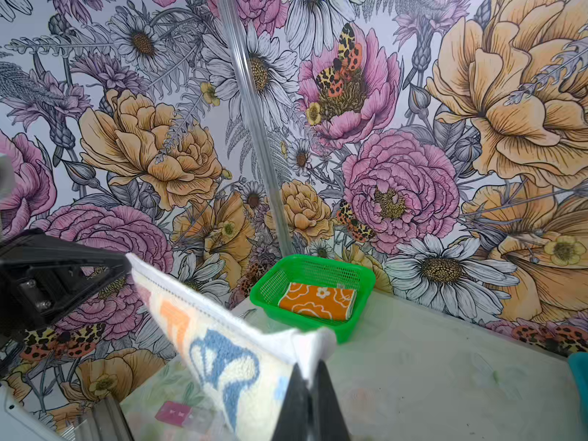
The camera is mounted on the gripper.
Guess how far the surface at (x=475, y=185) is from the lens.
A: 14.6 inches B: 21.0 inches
B: 21.0 inches
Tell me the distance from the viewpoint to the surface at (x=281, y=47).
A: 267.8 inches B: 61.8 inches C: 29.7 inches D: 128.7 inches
C: 29.7 inches
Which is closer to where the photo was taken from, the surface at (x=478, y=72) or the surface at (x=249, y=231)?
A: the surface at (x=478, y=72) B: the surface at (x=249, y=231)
A: the surface at (x=478, y=72)
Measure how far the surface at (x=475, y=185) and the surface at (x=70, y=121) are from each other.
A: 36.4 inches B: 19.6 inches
A: 36.4 inches
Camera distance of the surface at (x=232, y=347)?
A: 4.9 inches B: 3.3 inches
A: 4.9 inches
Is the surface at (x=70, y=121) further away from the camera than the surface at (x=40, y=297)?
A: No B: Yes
B: Yes
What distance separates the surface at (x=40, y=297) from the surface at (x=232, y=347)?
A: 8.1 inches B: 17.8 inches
A: 8.1 inches
